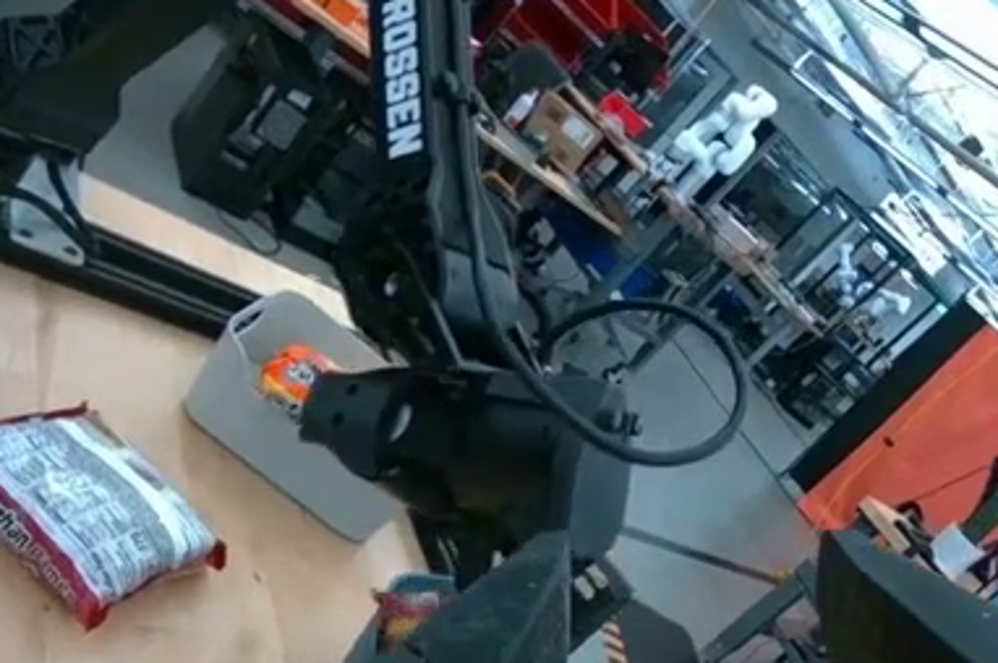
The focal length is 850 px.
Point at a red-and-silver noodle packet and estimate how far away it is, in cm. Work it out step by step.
Location: (103, 531)
Edge pixels: (11, 549), (124, 441)
Apparent size = √((124 − 11)² + (549 − 441)²) = 156 px
Real size ≈ 8.8 cm
Depth = focal length × real size / apparent size = 850 × 8.8 / 156 = 47.9 cm
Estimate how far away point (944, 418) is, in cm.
460.4
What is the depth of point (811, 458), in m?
5.19
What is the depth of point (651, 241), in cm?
388.9
